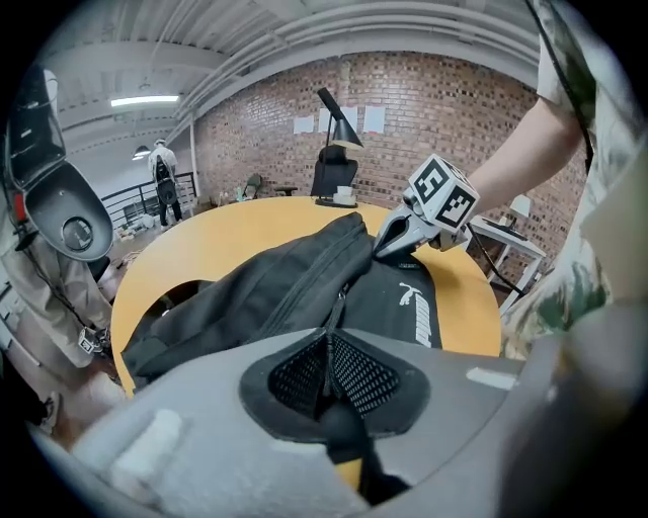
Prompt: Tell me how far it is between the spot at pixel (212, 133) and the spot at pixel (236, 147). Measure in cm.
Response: 124 cm.

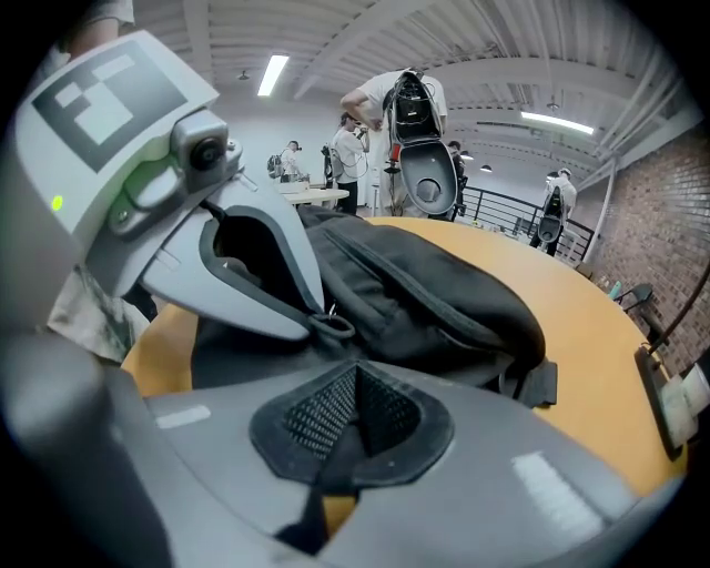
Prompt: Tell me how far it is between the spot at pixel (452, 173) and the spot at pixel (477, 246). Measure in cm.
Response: 73 cm.

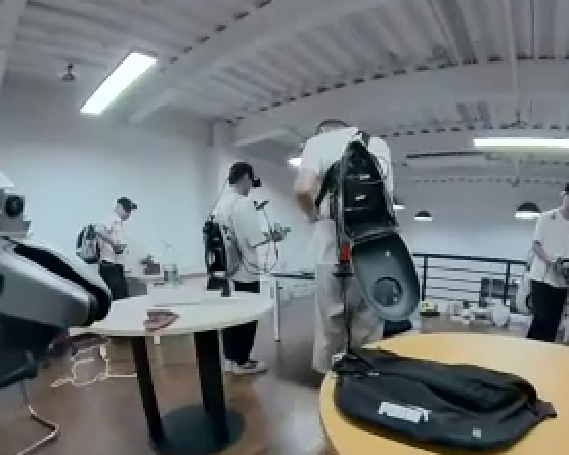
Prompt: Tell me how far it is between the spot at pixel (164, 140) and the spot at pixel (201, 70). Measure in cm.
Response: 196 cm.

